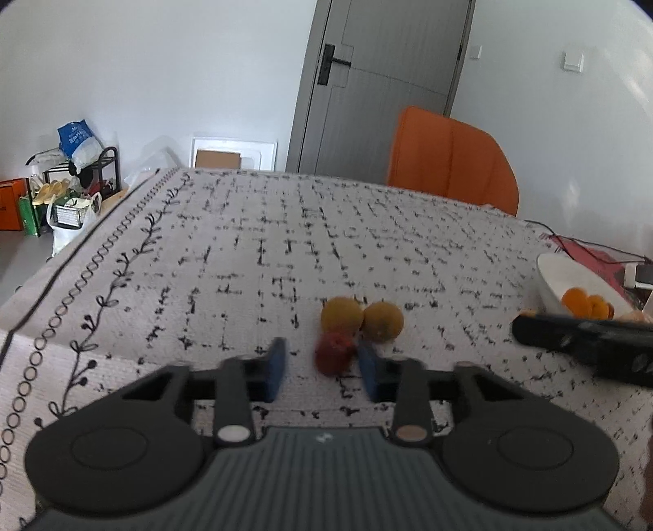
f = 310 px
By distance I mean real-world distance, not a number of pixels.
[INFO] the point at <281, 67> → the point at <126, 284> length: 1530mm
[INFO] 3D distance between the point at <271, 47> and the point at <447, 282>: 1540mm
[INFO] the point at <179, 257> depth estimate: 224mm
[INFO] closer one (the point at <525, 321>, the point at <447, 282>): the point at <525, 321>
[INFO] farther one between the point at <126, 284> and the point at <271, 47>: the point at <271, 47>
